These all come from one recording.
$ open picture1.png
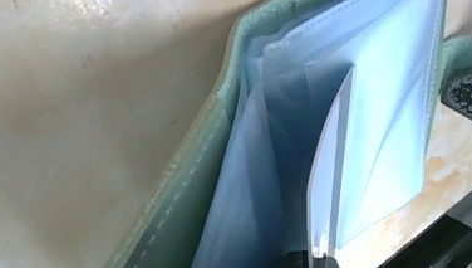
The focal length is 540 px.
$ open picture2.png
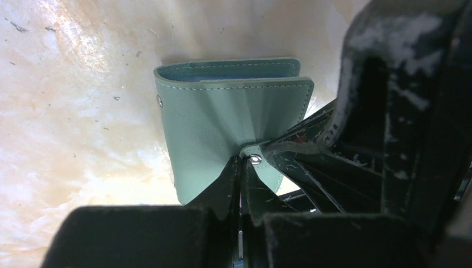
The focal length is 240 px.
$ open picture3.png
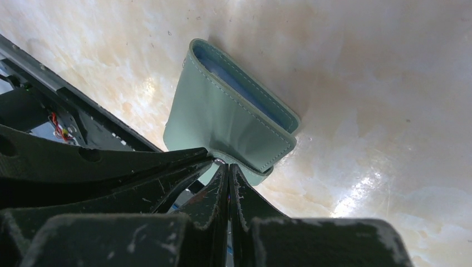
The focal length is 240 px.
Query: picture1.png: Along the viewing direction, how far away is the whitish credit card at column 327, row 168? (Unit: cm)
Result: 15.8 centimetres
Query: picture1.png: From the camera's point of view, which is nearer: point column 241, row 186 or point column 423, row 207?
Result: point column 241, row 186
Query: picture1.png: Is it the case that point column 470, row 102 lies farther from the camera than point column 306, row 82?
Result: yes
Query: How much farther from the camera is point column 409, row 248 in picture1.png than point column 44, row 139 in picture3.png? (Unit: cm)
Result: 20.3 centimetres
